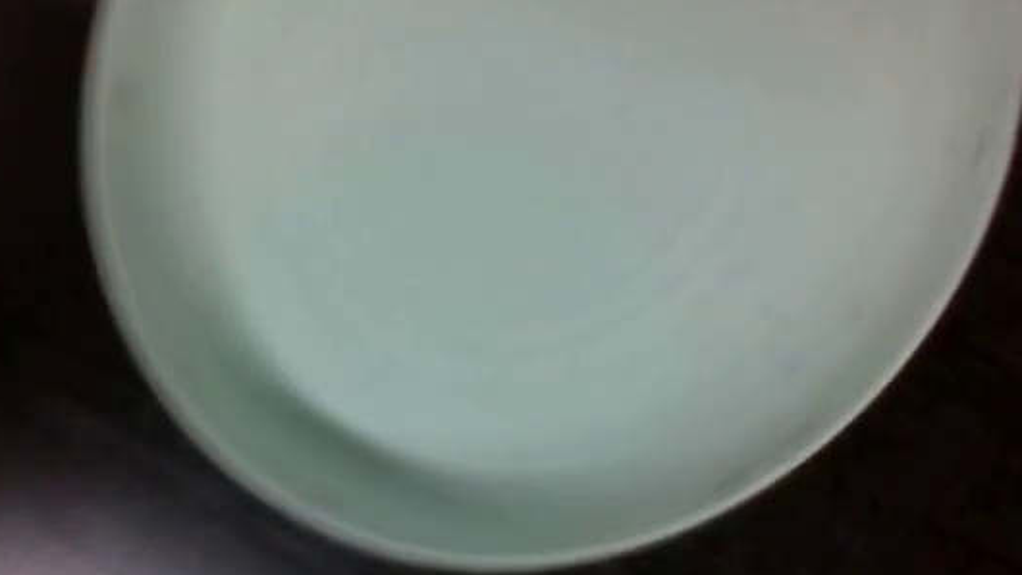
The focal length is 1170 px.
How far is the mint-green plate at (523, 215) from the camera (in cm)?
27.0
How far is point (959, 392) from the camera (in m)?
0.231
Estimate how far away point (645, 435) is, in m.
0.250
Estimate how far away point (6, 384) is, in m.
0.307
